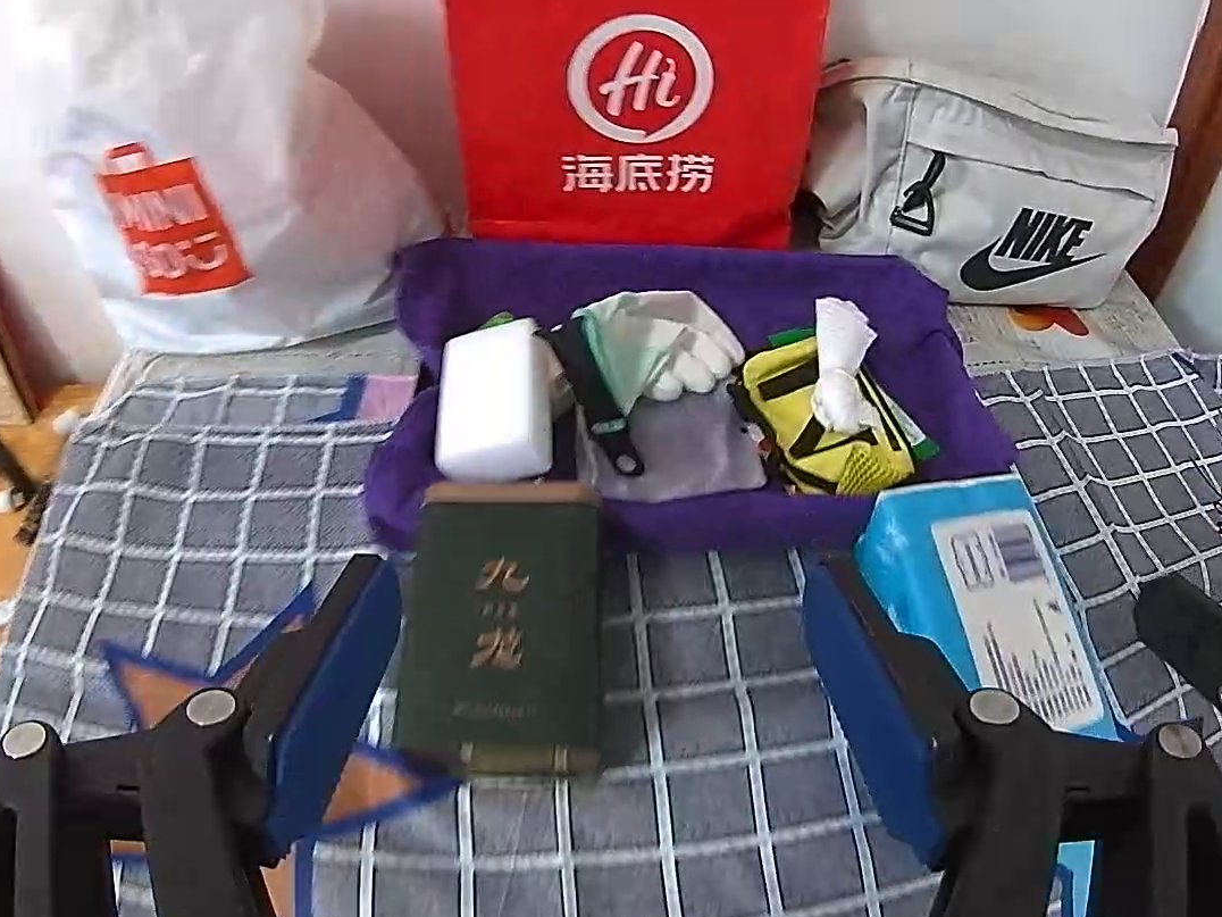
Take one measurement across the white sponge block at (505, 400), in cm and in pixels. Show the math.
True size ~ 5.6 cm
Edges: (438, 400), (549, 400)
Size in pixels = 549 - 438 = 111 px
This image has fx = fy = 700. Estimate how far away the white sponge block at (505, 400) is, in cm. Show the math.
Distance = focal length * true size / size in pixels = 700 * 5.6 / 111 = 35.3 cm
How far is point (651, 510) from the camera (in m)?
0.328
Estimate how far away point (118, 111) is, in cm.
27.3
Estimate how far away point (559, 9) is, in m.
0.352
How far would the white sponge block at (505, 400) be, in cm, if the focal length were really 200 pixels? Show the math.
Distance = focal length * true size / size in pixels = 200 * 5.6 / 111 = 10.1 cm
